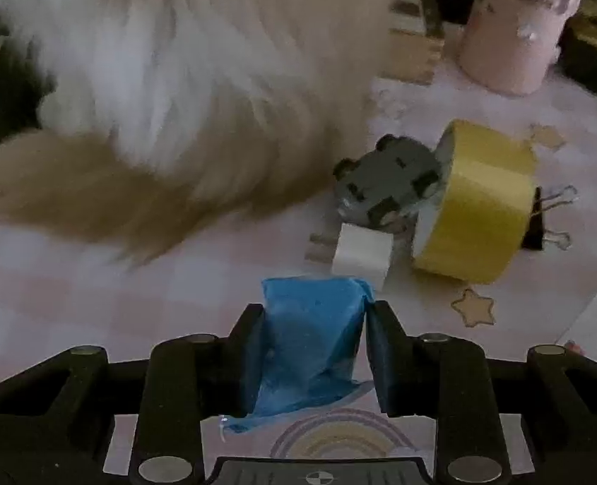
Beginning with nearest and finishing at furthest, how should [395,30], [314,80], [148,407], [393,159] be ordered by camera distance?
[148,407]
[314,80]
[393,159]
[395,30]

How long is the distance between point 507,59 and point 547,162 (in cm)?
10.3

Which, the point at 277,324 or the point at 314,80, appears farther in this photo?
the point at 314,80

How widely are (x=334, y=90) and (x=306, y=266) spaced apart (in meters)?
0.099

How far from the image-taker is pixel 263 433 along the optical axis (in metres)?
0.233

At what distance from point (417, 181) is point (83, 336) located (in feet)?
0.643

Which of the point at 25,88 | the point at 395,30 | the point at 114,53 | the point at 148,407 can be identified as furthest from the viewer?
the point at 395,30

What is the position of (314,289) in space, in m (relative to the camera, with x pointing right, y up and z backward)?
(0.004, -0.013, -0.149)

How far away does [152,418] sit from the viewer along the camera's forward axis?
0.251ft

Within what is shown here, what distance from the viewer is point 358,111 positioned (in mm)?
311

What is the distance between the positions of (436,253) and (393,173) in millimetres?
56

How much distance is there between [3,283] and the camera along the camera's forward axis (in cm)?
26.3

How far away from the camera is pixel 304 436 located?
0.234 m

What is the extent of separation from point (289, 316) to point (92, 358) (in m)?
0.062

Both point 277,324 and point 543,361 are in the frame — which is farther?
point 277,324

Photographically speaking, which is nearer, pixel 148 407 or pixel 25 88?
pixel 148 407

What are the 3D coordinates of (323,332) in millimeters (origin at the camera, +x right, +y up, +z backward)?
(7, -24, -143)

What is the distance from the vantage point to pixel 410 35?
40.1cm

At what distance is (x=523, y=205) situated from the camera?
235 millimetres

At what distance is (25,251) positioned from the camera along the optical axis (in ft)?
0.916

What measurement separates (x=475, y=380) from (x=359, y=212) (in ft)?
0.668

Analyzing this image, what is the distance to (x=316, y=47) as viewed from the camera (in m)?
0.249

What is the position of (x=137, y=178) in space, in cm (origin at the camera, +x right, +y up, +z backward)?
(-9.1, 3.5, -28.9)
